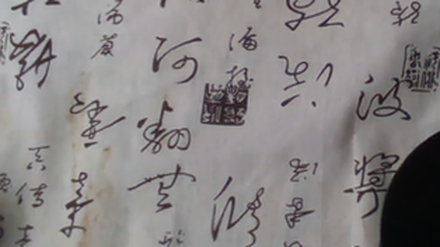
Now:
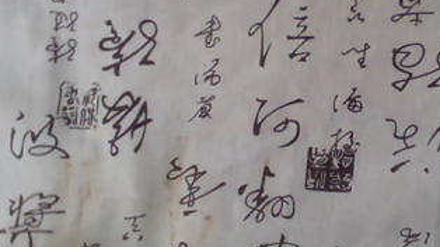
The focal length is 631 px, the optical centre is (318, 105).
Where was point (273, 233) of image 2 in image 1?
[169, 164]
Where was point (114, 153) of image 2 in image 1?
[19, 88]
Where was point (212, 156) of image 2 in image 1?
[113, 91]
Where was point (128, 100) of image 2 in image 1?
[34, 37]
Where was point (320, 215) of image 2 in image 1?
[214, 147]
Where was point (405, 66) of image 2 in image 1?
[298, 7]
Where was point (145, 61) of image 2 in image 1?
[51, 1]
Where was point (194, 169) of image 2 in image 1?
[96, 103]
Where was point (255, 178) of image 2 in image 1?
[154, 113]
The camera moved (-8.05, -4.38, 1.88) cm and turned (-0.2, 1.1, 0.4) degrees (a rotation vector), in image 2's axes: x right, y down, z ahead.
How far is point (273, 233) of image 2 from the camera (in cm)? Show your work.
Same point in image 1: (169, 164)
Lens distortion: small
Corrected for the turn = (169, 164) rotated by (0.2, -1.1, -0.4) degrees = (157, 163)
Disparity in x = 157 − 273 = -116 px
Pixels from centre = 157 − 318 = -161 px
Depth = (focal length × move right − pixels from centre × move ahead) ÷ disparity = (631 × (-8.05) − (-161) × 1.88) ÷ (-116) = (-5079.55 − (-302.68)) ÷ (-116) = -4776.87 ÷ (-116) = 41.2 cm
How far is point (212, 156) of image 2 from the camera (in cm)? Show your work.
Same point in image 1: (113, 91)
Lens distortion: small
Corrected for the turn = (113, 91) rotated by (0.2, -1.1, -0.4) degrees = (99, 90)
Disparity in x = 99 − 212 = -113 px
Pixels from centre = 99 − 318 = -219 px
Depth = (focal length × move right − pixels from centre × move ahead) ÷ disparity = (631 × (-8.05) − (-219) × 1.88) ÷ (-113) = (-5079.55 − (-411.72)) ÷ (-113) = -4667.83 ÷ (-113) = 41.3 cm
